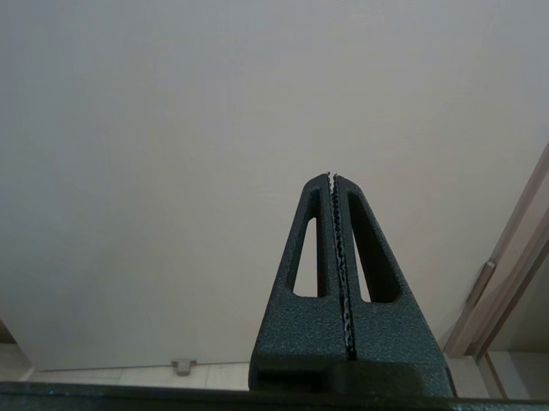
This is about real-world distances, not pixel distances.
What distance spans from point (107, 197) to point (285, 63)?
1.049 ft

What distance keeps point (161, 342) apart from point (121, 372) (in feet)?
0.444

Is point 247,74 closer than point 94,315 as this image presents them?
Yes

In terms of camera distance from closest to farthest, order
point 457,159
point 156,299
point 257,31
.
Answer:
point 257,31 < point 457,159 < point 156,299

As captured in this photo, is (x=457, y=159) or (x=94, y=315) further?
(x=94, y=315)

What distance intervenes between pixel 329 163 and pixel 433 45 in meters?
0.194

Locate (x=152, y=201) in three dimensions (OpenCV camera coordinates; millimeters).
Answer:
(-180, -6, 553)

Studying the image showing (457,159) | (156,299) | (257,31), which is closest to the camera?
(257,31)

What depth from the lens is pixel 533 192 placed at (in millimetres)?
541

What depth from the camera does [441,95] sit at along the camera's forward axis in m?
0.458

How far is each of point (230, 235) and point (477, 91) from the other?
40.6 cm

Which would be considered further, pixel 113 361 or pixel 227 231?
pixel 113 361

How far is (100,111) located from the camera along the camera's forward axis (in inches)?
18.47

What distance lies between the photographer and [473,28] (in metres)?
0.411

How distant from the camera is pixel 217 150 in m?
0.504

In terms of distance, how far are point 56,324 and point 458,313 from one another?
80.3 cm

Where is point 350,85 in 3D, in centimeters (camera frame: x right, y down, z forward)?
(9.3, -14.8, 45.1)

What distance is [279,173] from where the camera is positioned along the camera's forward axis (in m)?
0.528

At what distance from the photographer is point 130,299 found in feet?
2.265

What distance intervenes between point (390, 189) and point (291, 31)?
0.267m

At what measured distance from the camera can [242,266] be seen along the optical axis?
0.643 metres

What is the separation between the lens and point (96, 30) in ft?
1.357

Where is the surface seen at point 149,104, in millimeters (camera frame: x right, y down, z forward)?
(-154, -125, 464)
